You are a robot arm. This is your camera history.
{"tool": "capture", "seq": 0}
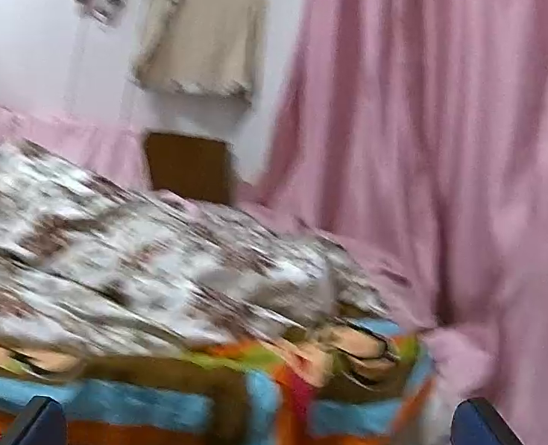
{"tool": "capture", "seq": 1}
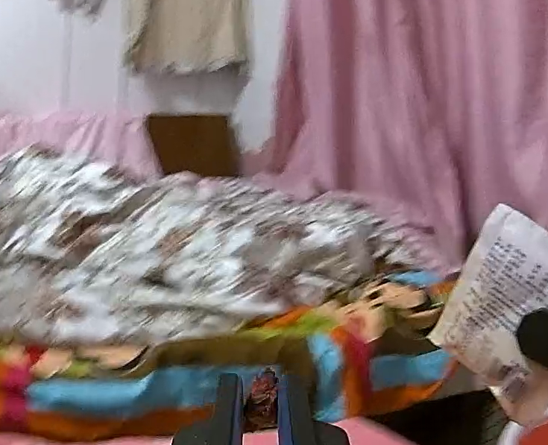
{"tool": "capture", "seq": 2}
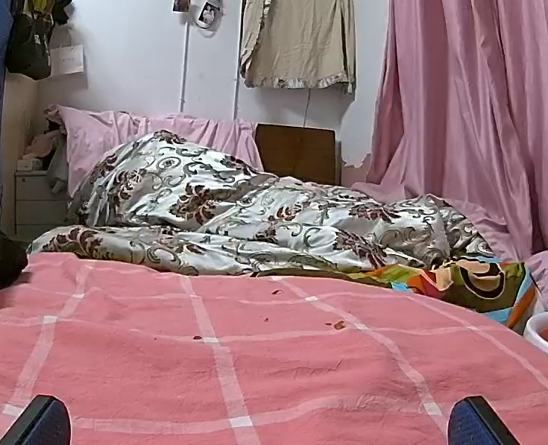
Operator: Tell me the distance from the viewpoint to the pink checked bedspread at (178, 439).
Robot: 177 millimeters
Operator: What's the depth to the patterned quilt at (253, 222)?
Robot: 1284 millimeters
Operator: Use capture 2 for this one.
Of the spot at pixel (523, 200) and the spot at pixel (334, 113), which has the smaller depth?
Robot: the spot at pixel (523, 200)
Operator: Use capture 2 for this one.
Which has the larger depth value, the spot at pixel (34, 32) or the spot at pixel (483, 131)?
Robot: the spot at pixel (34, 32)
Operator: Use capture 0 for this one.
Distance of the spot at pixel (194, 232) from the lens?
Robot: 1274 millimeters
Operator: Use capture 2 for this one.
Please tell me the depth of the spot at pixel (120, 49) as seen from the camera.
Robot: 2660 millimeters
